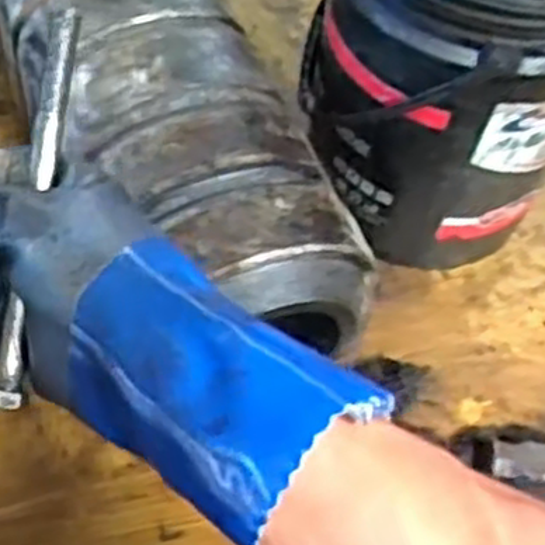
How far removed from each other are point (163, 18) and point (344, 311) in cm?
32.7

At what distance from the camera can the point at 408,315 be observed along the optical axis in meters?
1.097

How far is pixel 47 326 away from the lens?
0.346m

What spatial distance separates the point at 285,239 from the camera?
785 millimetres

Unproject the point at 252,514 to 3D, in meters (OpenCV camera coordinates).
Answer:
(-0.007, 0.078, 0.310)

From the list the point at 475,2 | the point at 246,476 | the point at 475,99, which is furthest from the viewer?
the point at 475,99

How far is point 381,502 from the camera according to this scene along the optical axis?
319 mm

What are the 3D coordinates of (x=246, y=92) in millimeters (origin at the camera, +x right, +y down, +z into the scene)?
(-24, -162, 902)

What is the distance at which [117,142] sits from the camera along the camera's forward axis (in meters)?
0.868

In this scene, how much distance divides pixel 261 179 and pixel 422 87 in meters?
0.162

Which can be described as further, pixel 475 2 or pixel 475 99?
pixel 475 99

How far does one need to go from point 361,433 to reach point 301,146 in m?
0.577

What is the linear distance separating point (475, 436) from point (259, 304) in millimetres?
334

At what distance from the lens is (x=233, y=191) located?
81.9 centimetres

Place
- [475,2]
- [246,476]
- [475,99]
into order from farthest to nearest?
[475,99] → [475,2] → [246,476]

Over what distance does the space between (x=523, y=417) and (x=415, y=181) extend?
269mm

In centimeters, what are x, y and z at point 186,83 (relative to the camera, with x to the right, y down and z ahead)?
(-7.8, -16.8, 89.0)

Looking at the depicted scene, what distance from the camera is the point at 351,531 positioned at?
0.323 m

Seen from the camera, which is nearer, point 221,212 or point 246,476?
point 246,476

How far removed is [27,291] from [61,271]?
15 mm

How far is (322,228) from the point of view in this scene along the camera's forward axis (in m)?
0.828

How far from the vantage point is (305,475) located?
33.5 centimetres
